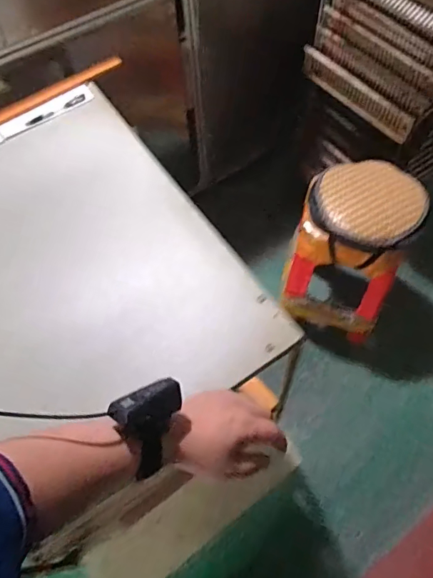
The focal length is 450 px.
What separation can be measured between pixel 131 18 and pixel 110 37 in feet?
0.229

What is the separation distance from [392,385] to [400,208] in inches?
23.29

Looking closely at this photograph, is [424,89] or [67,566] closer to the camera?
[67,566]

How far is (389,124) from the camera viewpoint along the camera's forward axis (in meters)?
1.250

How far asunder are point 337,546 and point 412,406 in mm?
454

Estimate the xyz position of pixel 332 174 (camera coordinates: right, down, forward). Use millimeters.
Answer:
(317, -314, 1234)

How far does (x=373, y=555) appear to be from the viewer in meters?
1.292

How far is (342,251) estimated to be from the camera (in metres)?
1.228

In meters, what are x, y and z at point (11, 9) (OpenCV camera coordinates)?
(-0.437, -0.593, 0.926)

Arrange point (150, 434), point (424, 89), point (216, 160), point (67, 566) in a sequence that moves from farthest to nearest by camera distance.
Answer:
point (216, 160)
point (424, 89)
point (67, 566)
point (150, 434)

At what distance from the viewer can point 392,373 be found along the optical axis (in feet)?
4.801

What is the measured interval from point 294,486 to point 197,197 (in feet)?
3.357

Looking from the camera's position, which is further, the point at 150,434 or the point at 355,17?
the point at 355,17

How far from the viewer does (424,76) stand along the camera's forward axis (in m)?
1.121

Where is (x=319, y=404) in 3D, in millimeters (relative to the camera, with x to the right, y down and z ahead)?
(334, 369, 1500)

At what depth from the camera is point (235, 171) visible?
1684 millimetres

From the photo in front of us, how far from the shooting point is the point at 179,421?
475 mm

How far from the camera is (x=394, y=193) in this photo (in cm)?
118.3

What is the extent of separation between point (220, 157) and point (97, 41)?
657 mm

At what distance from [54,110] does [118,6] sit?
318mm

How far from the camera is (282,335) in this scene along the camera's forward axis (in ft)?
2.334

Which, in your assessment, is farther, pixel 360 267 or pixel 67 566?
pixel 360 267

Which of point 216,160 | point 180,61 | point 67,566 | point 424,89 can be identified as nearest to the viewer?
point 67,566
